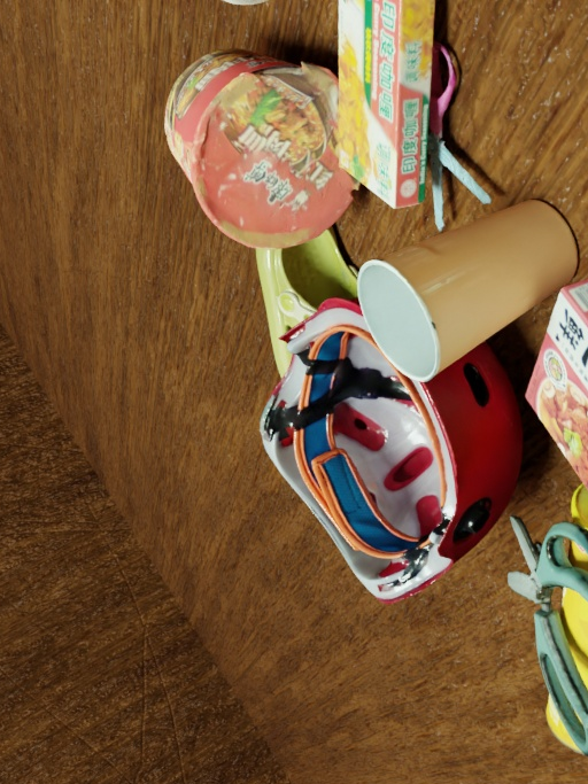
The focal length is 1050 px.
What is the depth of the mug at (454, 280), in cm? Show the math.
Opposite edges: (373, 339), (556, 210)
Real span ≈ 13.6 cm
Span in pixels = √((556 − 373)² + (339 − 210)²) = 224 px
Distance = focal length × real span / span in pixels = 1050 × 13.6 / 224 = 63.8 cm
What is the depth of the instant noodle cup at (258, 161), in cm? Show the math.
Opposite edges: (258, 55), (258, 248)
Real span ≈ 14.6 cm
Span in pixels = 248 − 55 = 193 px
Distance = focal length × real span / span in pixels = 1050 × 14.6 / 193 = 79.4 cm
